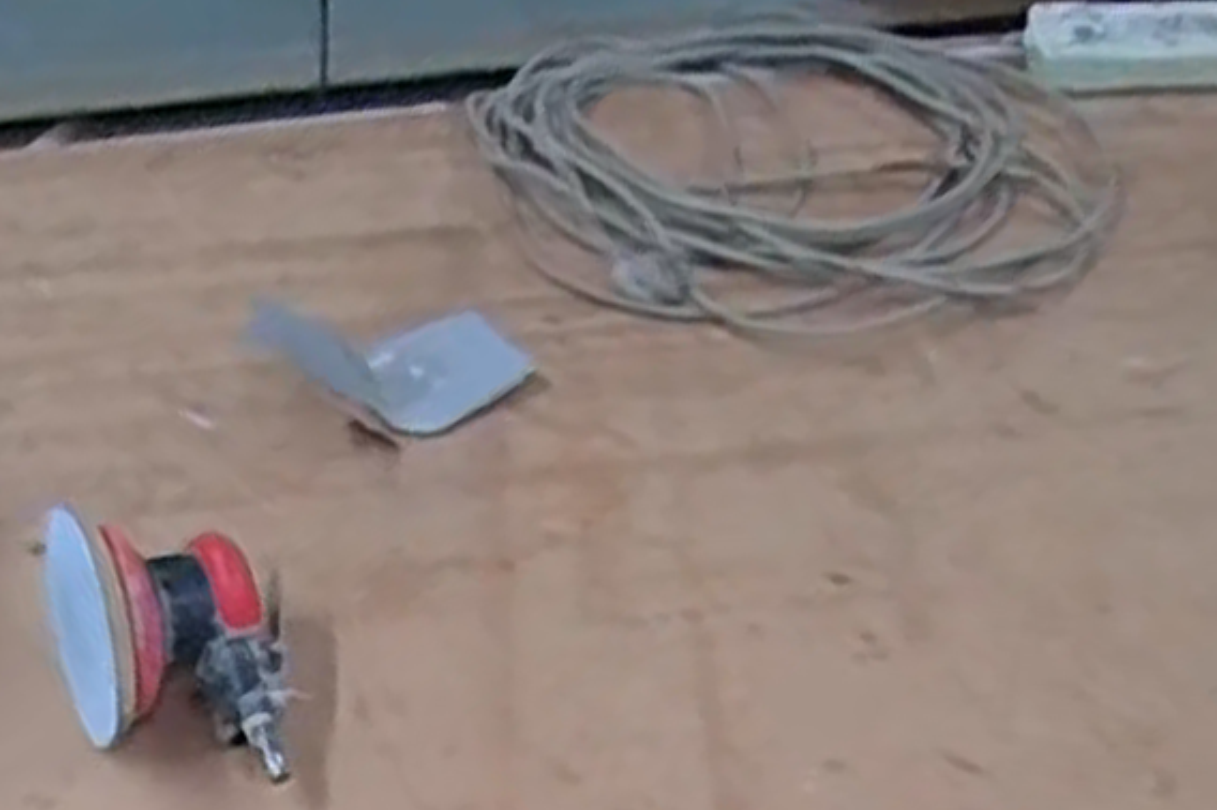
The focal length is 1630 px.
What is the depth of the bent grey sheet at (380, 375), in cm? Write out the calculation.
Edges: (255, 343), (531, 358)
Actual size: about 16.1 cm
Size in the image = sqrt((531 - 255)^2 + (358 - 343)^2) = 276 px
Distance from the camera = focal length * actual size / size in the image = 1630 * 16.1 / 276 = 95.1 cm
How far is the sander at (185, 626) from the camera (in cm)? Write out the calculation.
Edges: (51, 509), (287, 779)
Actual size: about 16.9 cm
Size in the image = sqrt((287 - 51)^2 + (779 - 509)^2) = 359 px
Distance from the camera = focal length * actual size / size in the image = 1630 * 16.9 / 359 = 76.7 cm
